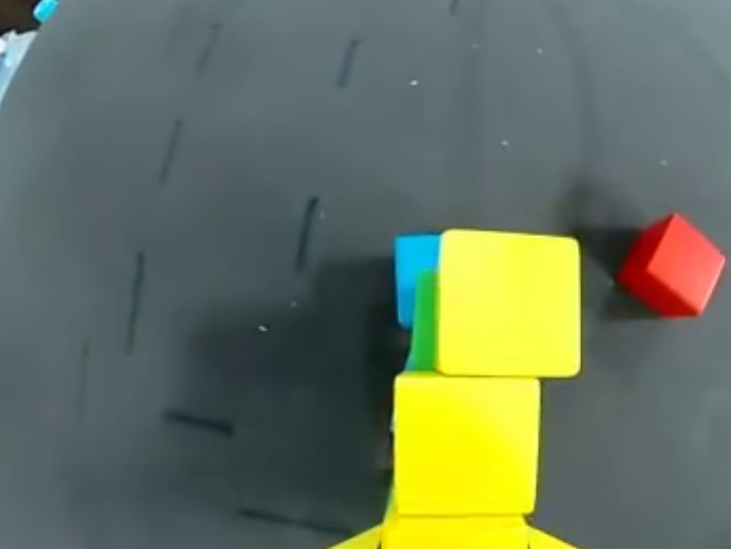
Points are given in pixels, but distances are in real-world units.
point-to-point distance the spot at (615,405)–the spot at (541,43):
18.3 centimetres.
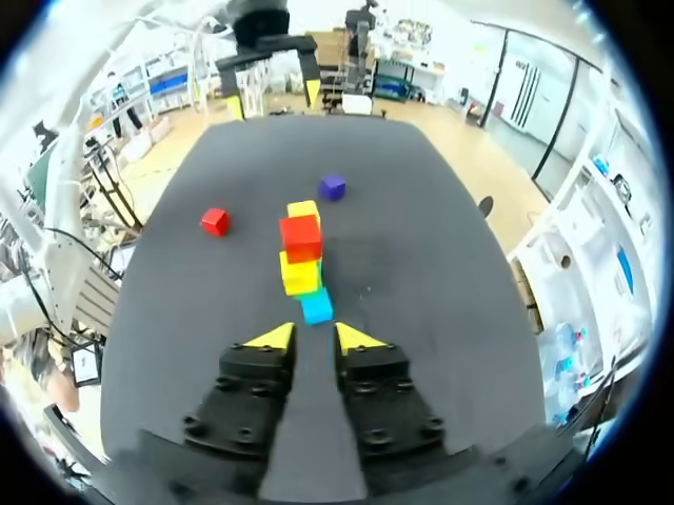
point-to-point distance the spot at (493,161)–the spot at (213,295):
338.9 centimetres.
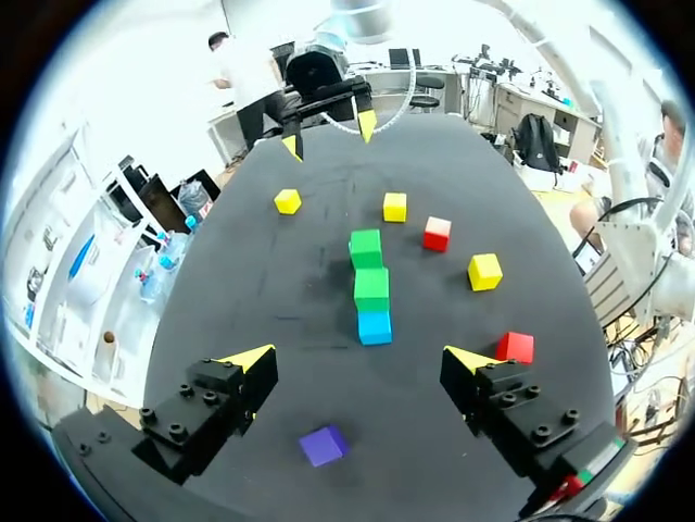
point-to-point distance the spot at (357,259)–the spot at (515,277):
20.0 centimetres.
